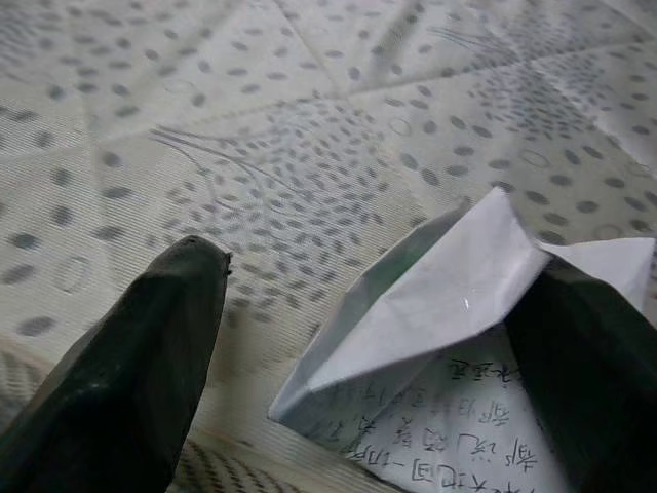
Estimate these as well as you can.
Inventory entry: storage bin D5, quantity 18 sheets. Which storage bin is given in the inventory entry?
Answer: The storage bin given is D5.
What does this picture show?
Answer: A folded white paper with handwriting on it lies between two dark gripper fingers, over a pale quilted fabric patterned with grey ovals and branch-like lines.
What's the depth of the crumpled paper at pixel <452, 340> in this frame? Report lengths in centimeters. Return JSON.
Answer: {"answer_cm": 7.2}
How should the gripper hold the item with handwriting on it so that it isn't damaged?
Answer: Pinch it gently, since paper can easily tear or crease.
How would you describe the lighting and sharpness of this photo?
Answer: Dim lighting, slightly soft and grainy
